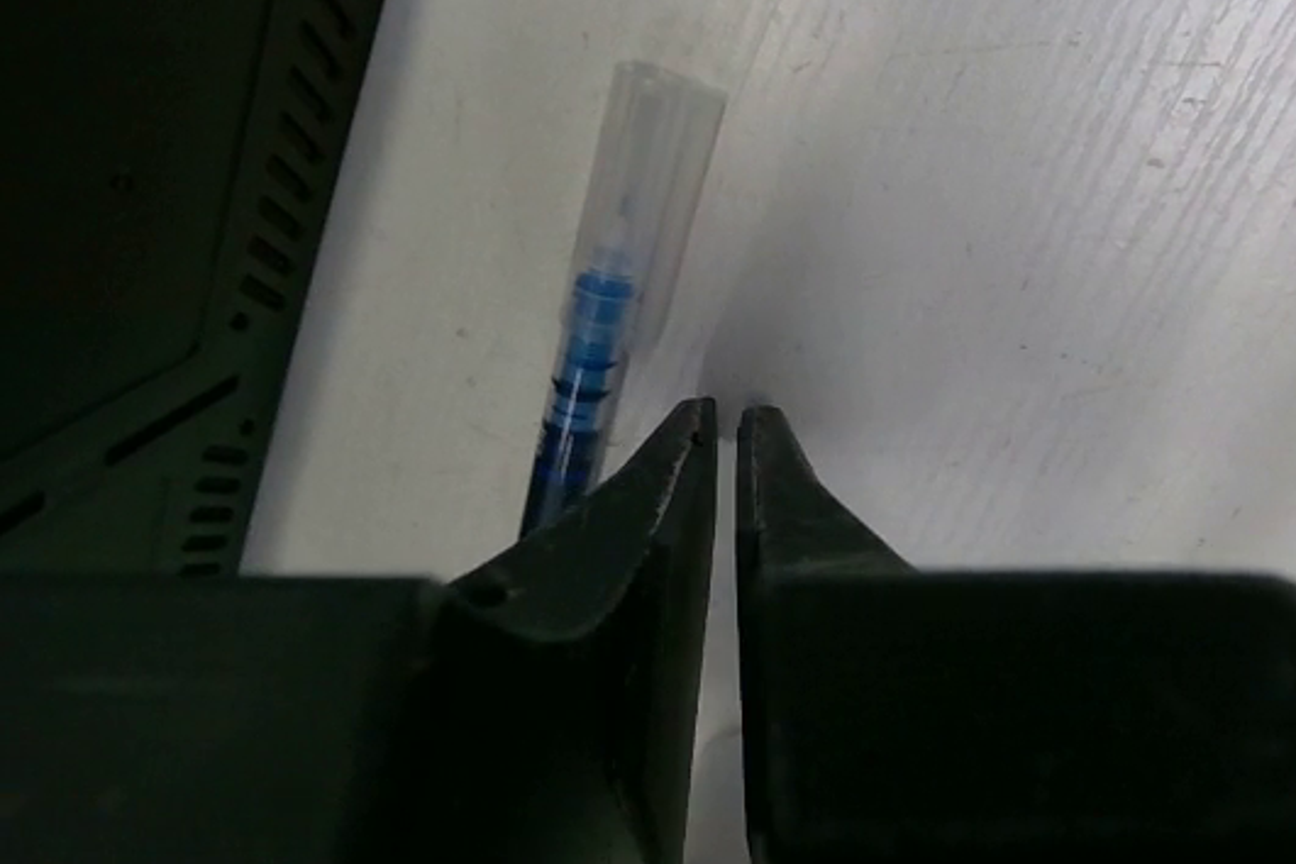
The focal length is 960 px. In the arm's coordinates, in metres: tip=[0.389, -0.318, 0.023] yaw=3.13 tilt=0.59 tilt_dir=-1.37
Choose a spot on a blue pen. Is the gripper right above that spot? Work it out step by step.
Blue pen: pixel (665, 115)
Spot straight below the gripper: (728, 427)
Offset right in the picture ≈ -0.010 m
Offset up in the picture ≈ 0.048 m
Picture right, in the arm's axes = (cos(yaw), sin(yaw)) = (cos(3.13), sin(3.13)) = (-1.000, 0.012)
Picture up, in the arm's axes = (-sin(yaw), cos(yaw)) = (-0.012, -1.000)
Move = offset right × picture right + offset up × picture up = -0.010 × (-1.000, 0.012) + 0.048 × (-0.012, -1.000) = (0.009, -0.048) m
Target = tip + move = (0.389, -0.318) + (0.009, -0.048) = (0.398, -0.366) m
Distance to move = √(0.009² + (-0.048)²) = 0.049 m
Lined up (within 0.02 m)? 0.049 ≥ 0.02, so no
